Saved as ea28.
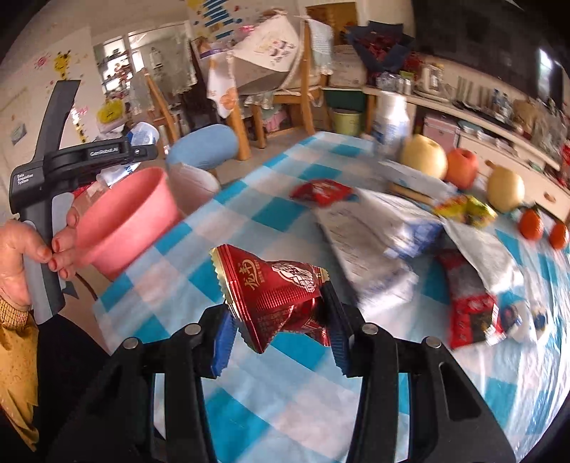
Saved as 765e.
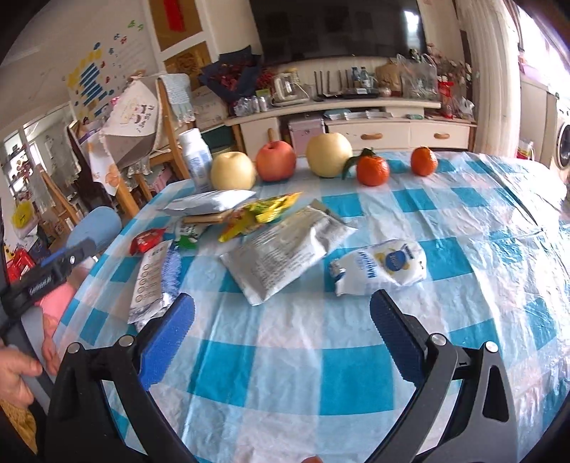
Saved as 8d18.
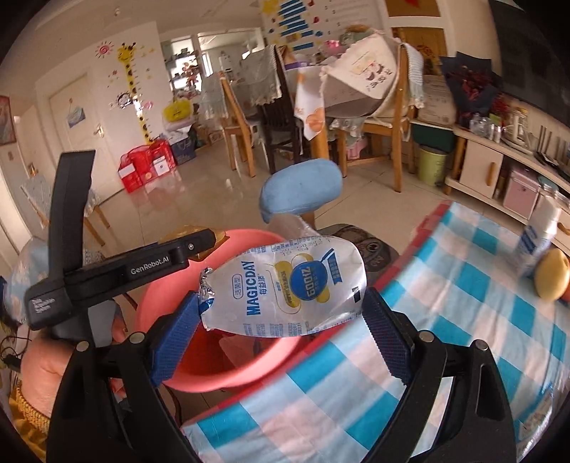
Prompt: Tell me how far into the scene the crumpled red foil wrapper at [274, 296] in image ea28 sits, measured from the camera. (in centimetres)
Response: 9.2

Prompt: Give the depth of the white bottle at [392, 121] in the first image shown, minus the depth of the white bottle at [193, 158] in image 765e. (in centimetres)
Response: -7.6

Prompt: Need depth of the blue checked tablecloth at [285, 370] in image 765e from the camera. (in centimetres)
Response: 14.7

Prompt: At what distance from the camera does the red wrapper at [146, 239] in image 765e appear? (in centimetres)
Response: 29.4

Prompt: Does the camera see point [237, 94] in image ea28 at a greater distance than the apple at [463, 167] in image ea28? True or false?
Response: True

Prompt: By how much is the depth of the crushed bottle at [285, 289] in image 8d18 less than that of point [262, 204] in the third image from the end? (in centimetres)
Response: 19.3

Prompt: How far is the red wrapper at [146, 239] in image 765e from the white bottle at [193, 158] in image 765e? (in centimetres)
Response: 16.3

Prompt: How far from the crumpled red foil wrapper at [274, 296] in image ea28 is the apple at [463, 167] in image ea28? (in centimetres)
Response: 36.4

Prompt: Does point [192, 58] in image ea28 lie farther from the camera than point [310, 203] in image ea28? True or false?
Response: True

